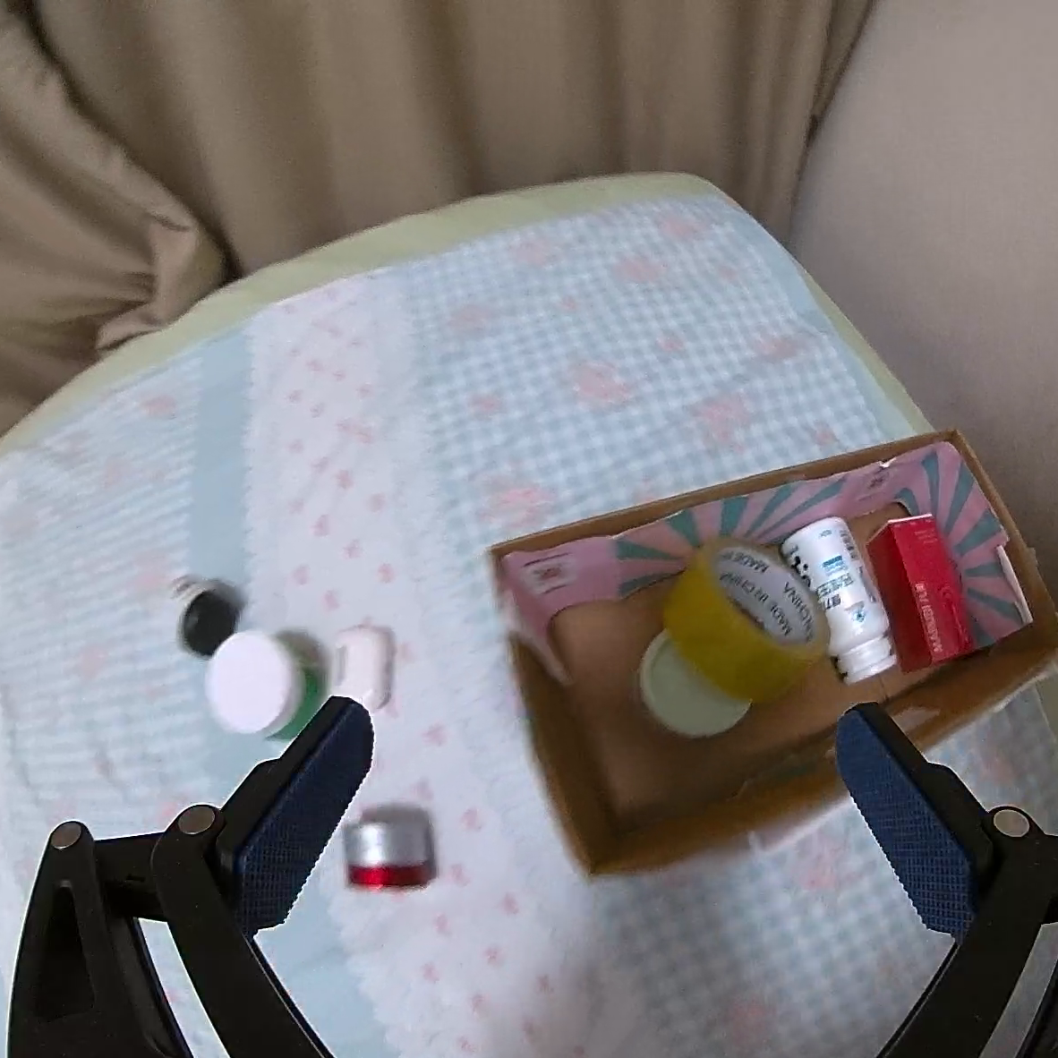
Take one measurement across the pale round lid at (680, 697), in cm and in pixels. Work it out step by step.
True size ≈ 3.5 cm
Endpoints: (660, 722), (701, 674)
Size in the image = √((701 − 660)² + (722 − 674)²) = 63 px
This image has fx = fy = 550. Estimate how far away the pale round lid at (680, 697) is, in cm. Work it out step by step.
Distance = focal length × true size / size in the image = 550 × 3.5 / 63 = 30.6 cm
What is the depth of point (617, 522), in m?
0.279
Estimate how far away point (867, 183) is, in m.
0.546
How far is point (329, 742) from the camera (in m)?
0.088
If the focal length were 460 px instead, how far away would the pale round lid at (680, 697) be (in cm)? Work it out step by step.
Distance = focal length × true size / size in the image = 460 × 3.5 / 63 = 25.6 cm
